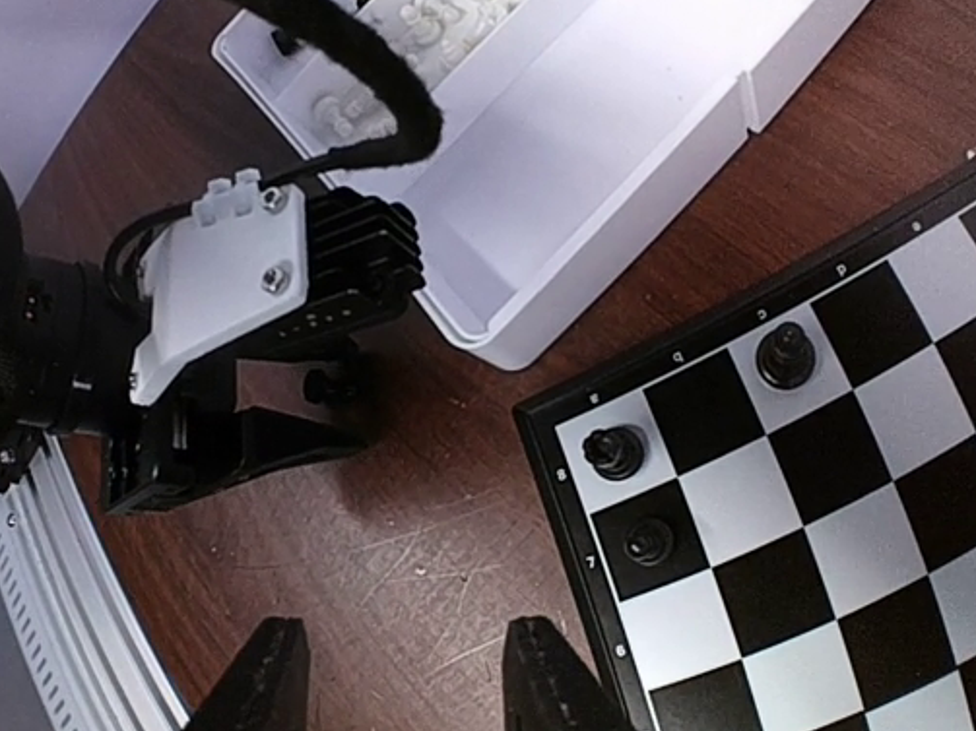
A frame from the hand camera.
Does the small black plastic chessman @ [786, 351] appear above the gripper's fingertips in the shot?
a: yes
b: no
a: yes

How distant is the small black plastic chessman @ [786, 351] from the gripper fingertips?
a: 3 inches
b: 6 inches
b: 6 inches

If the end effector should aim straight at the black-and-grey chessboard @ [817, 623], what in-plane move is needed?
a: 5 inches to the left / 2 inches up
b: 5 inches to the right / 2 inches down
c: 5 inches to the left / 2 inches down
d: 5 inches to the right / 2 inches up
b: 5 inches to the right / 2 inches down

